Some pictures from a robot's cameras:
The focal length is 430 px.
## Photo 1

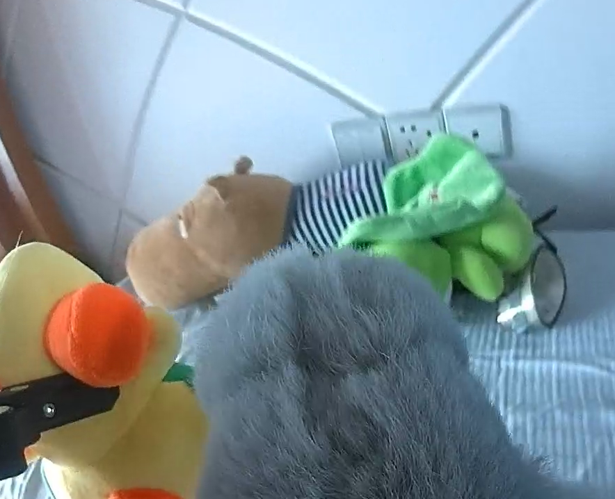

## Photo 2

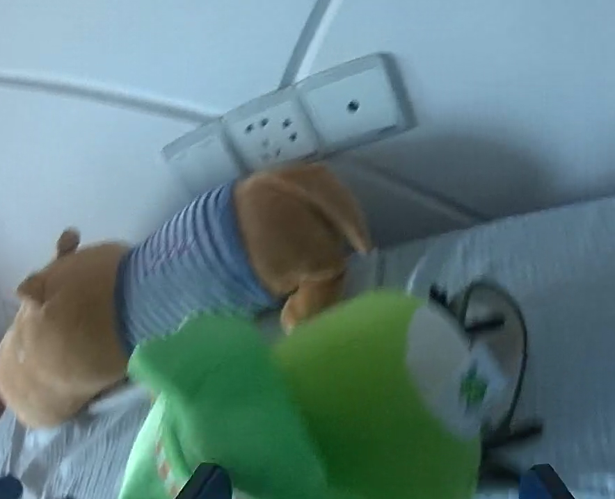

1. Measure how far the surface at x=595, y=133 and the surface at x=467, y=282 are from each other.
23.0 centimeters
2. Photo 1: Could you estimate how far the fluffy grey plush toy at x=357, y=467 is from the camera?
6.5 centimeters
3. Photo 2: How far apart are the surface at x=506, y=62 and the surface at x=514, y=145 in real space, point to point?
9.1 centimeters
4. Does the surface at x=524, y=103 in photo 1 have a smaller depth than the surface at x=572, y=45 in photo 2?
no
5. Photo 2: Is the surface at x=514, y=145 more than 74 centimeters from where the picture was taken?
no
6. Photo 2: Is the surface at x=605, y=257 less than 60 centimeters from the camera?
yes
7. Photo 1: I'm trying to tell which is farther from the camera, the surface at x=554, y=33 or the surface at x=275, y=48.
the surface at x=275, y=48
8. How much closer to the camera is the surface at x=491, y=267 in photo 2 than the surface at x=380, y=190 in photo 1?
16.8 centimeters
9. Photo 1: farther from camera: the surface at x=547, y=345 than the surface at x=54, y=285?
yes
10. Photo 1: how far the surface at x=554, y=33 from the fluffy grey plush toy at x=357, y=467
60.5 centimeters
